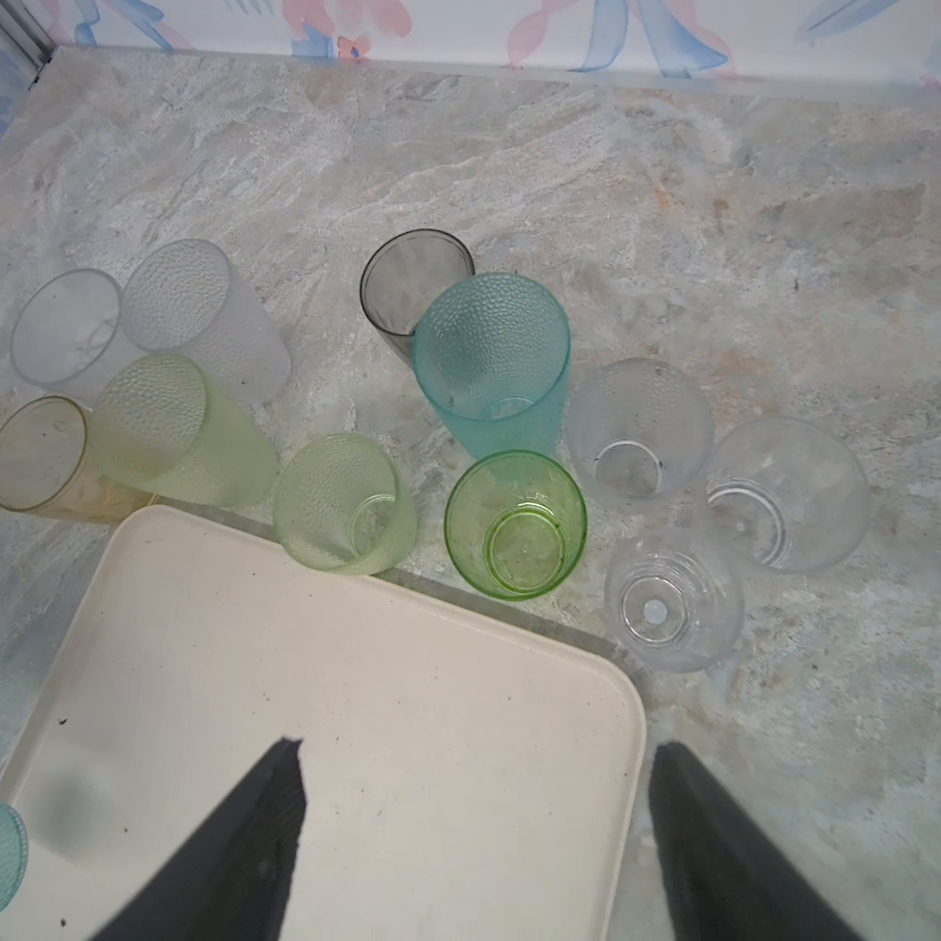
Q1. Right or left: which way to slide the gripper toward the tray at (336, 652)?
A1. It's left for the tray at (336, 652).

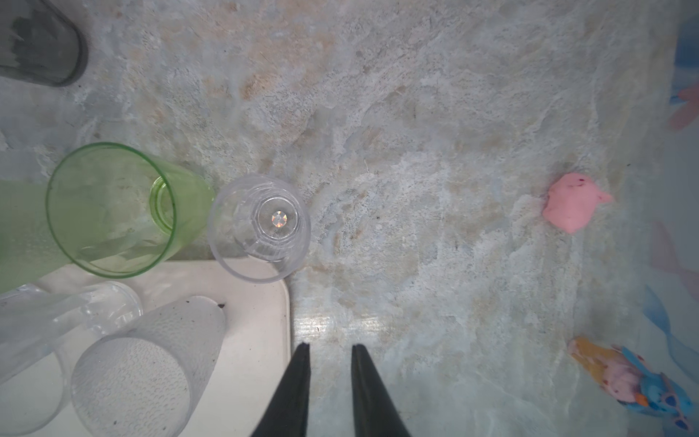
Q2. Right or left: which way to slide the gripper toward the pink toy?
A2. It's right for the pink toy.

